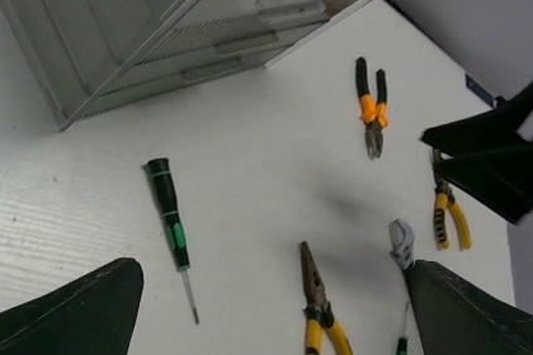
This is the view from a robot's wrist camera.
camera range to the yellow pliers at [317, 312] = 0.519 m.
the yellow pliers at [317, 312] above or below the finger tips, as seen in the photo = Below.
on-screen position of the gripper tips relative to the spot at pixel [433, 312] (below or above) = Above.
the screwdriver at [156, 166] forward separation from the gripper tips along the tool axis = 0.218 m.
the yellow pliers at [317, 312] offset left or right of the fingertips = Right by 0.030 m.
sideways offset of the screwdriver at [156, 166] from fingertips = Left by 0.112 m.
